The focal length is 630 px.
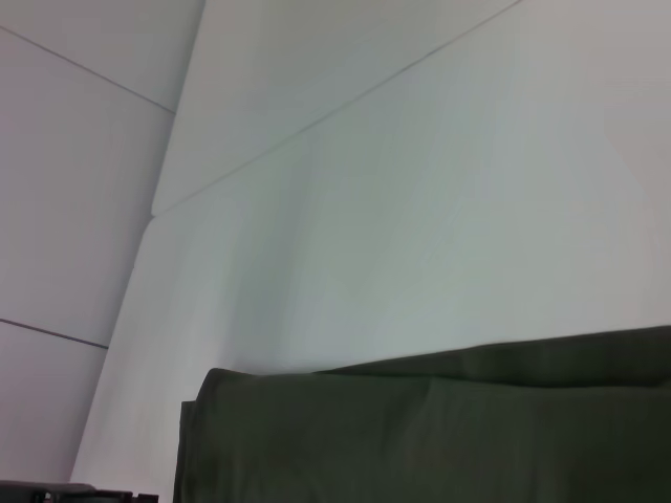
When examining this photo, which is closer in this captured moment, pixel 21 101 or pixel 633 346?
pixel 633 346

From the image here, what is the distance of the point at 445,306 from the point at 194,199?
0.53m

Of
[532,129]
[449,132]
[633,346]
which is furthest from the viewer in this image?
[449,132]

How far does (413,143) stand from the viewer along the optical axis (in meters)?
0.48

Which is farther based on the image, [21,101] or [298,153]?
[21,101]

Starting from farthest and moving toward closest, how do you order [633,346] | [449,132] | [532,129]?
1. [449,132]
2. [532,129]
3. [633,346]

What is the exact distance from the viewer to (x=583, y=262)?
323mm

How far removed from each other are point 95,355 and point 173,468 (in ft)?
1.25

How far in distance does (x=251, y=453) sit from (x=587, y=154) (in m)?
0.33

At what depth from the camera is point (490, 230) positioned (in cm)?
38.2

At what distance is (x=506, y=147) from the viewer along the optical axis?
39.6cm

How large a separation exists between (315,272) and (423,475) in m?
0.21

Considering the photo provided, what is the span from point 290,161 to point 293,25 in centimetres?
21.3

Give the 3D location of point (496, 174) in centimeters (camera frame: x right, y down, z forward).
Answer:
(9.5, -4.9, 39.4)

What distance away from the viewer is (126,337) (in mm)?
886

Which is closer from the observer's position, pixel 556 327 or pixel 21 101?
pixel 556 327

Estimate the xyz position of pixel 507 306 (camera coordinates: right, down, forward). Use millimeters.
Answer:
(91, 29, 351)

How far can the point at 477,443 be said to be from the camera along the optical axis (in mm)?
335

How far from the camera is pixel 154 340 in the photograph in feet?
2.60

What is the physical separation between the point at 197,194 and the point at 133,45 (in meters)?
0.37

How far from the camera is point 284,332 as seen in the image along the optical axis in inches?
21.06

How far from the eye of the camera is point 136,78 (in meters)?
1.05

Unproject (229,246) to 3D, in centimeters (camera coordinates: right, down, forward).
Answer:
(-12.4, -0.8, 69.8)
